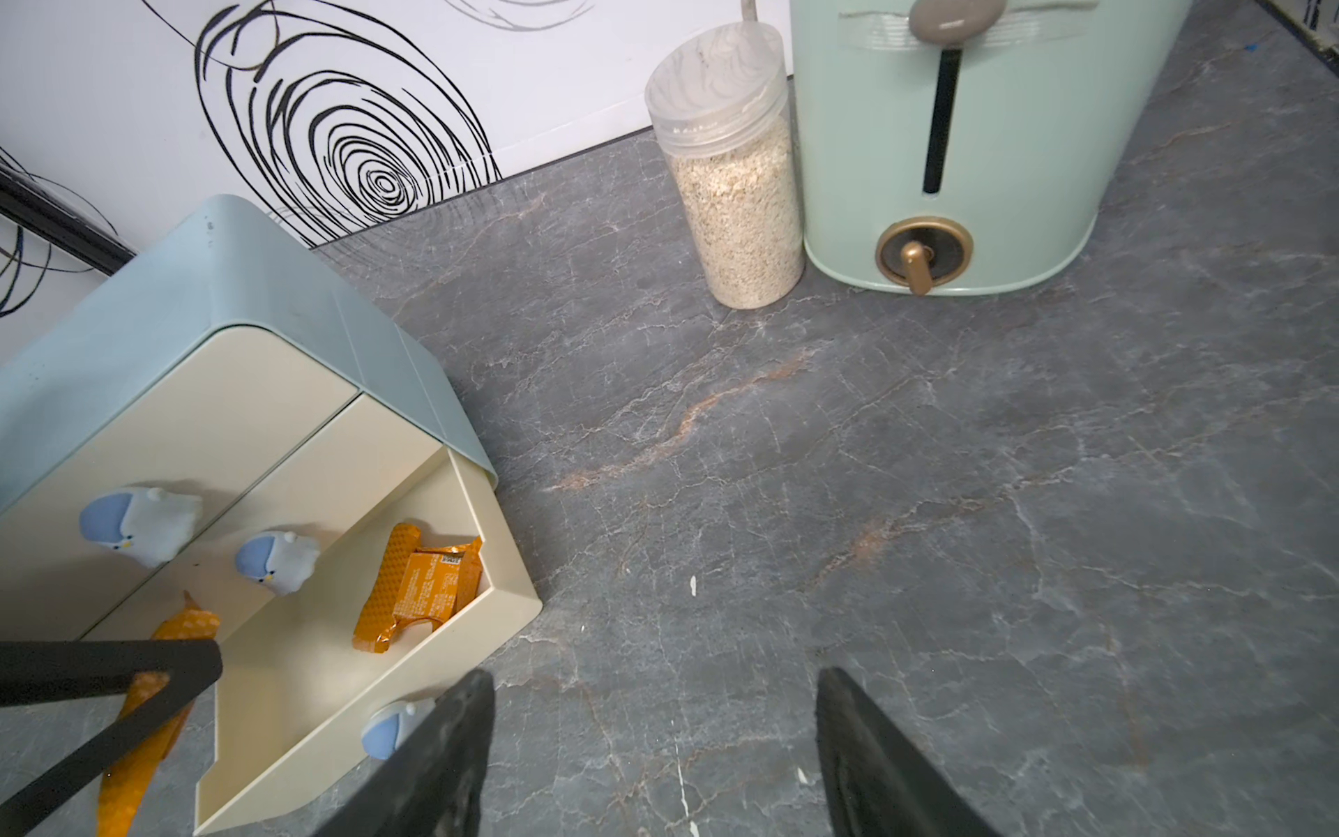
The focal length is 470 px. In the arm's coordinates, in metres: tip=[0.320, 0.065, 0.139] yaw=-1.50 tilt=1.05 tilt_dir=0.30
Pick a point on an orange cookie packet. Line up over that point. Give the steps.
Orange cookie packet: pixel (425, 585)
Going straight down, the gripper lands at: (769, 703)
Offset right in the image ~ -0.182 m
Offset up in the image ~ 0.054 m
Image right, in the arm's axes = (cos(yaw), sin(yaw)) = (cos(-1.50), sin(-1.50)) = (0.071, -0.997)
Image up, in the arm's axes = (-sin(yaw), cos(yaw)) = (0.997, 0.071)
Move = offset right * image right + offset up * image up = -0.182 * (0.071, -0.997) + 0.054 * (0.997, 0.071) = (0.041, 0.185) m
Goal = tip + move = (0.320, 0.065) + (0.041, 0.185) = (0.361, 0.250) m
Length of the move = sqrt(0.041**2 + 0.185**2) = 0.189 m
Lined up before moving (within 0.02 m)? 0.189 >= 0.02, so no
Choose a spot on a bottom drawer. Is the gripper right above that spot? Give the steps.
Bottom drawer: pixel (304, 690)
Going straight down, the gripper lands at: (769, 703)
Offset right in the image ~ -0.279 m
Offset up in the image ~ 0.007 m
Image right, in the arm's axes = (cos(yaw), sin(yaw)) = (cos(-1.50), sin(-1.50)) = (0.071, -0.997)
Image up, in the arm's axes = (-sin(yaw), cos(yaw)) = (0.997, 0.071)
Move = offset right * image right + offset up * image up = -0.279 * (0.071, -0.997) + 0.007 * (0.997, 0.071) = (-0.013, 0.279) m
Goal = tip + move = (0.320, 0.065) + (-0.013, 0.279) = (0.307, 0.344) m
Length of the move = sqrt((-0.013)**2 + 0.279**2) = 0.279 m
Lined up (within 0.02 m)? 0.279 >= 0.02, so no
